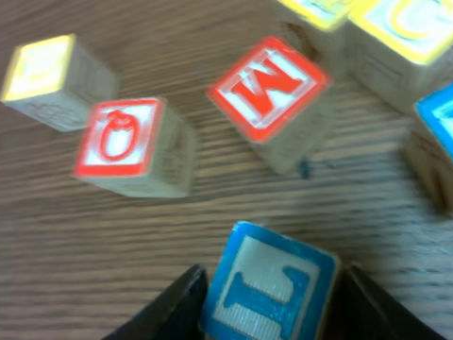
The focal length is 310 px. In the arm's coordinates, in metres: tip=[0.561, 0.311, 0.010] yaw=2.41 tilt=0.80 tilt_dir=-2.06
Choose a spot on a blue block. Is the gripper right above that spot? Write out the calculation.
Blue block: pixel (270, 289)
Where the gripper would land: (272, 281)
Offset right in the image ≈ 0.004 m
Offset up in the image ≈ -0.002 m
Image right, in the arm's axes = (cos(yaw), sin(yaw)) = (cos(2.41), sin(2.41)) = (-0.744, 0.668)
Image up, in the arm's axes = (-sin(yaw), cos(yaw)) = (-0.668, -0.744)
Move = offset right × image right + offset up × image up = 0.004 × (-0.744, 0.668) + (-0.002) × (-0.668, -0.744) = (-0.002, 0.004) m
Target = tip + move = (0.561, 0.311) + (-0.002, 0.004) = (0.559, 0.315) m
Distance to move = √((-0.002)² + 0.004²) = 0.004 m
Lined up (within 0.02 m)? 0.004 < 0.02, so yes
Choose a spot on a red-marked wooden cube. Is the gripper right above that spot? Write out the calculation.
Red-marked wooden cube: pixel (268, 93)
Where the gripper would land: (272, 281)
Offset right in the image ≈ 0.004 m
Offset up in the image ≈ 0.054 m
Image right, in the arm's axes = (cos(yaw), sin(yaw)) = (cos(2.41), sin(2.41)) = (-0.744, 0.668)
Image up, in the arm's axes = (-sin(yaw), cos(yaw)) = (-0.668, -0.744)
Move = offset right × image right + offset up × image up = 0.004 × (-0.744, 0.668) + 0.054 × (-0.668, -0.744) = (-0.039, -0.038) m
Target = tip + move = (0.561, 0.311) + (-0.039, -0.038) = (0.522, 0.273) m
Distance to move = √((-0.039)² + (-0.038)²) = 0.054 m
Lined up (within 0.02 m)? 0.054 ≥ 0.02, so no
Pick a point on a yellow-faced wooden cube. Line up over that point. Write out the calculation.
Yellow-faced wooden cube: pixel (58, 79)
Where the gripper would land: (272, 281)
Offset right in the image ≈ -0.089 m
Offset up in the image ≈ 0.078 m
Image right, in the arm's axes = (cos(yaw), sin(yaw)) = (cos(2.41), sin(2.41)) = (-0.744, 0.668)
Image up, in the arm's axes = (-sin(yaw), cos(yaw)) = (-0.668, -0.744)
Move = offset right × image right + offset up × image up = -0.089 × (-0.744, 0.668) + 0.078 × (-0.668, -0.744) = (0.014, -0.117) m
Target = tip + move = (0.561, 0.311) + (0.014, -0.117) = (0.575, 0.194) m
Distance to move = √(0.014² + (-0.117)²) = 0.118 m
Already lined up (within 0.02 m)? 0.118 ≥ 0.02, so no
